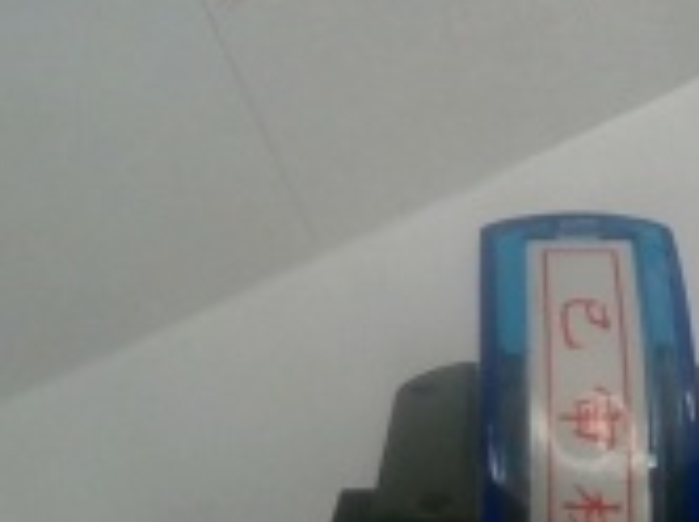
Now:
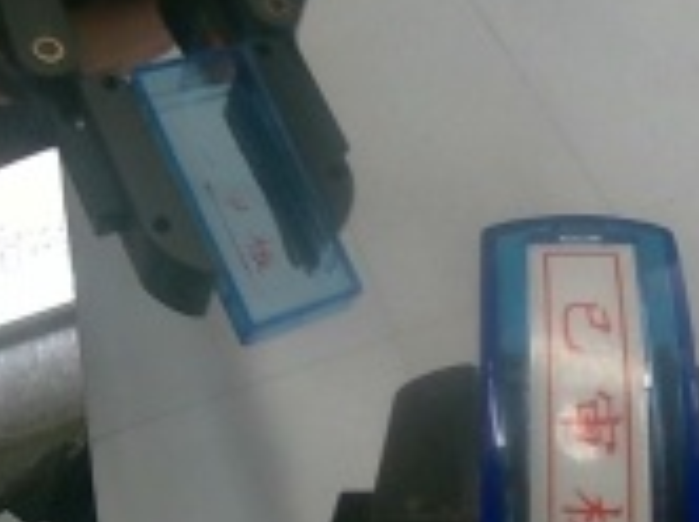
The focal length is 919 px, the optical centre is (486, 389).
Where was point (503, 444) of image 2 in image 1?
moved
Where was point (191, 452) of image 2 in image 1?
out of view
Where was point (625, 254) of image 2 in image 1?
moved
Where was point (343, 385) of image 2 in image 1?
out of view
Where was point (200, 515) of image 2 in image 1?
out of view
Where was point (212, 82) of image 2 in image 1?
out of view
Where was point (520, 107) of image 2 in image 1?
out of view
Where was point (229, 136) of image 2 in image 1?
out of view
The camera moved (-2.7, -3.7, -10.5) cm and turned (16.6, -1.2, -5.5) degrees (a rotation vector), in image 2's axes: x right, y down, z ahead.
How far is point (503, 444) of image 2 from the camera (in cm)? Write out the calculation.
Same point in image 1: it moved, so can't triangulate
Depth by eye ≈ 9.0 cm
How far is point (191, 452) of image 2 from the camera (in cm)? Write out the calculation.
Same point in image 1: out of view, so can't triangulate
Depth by eye ≈ 29.7 cm
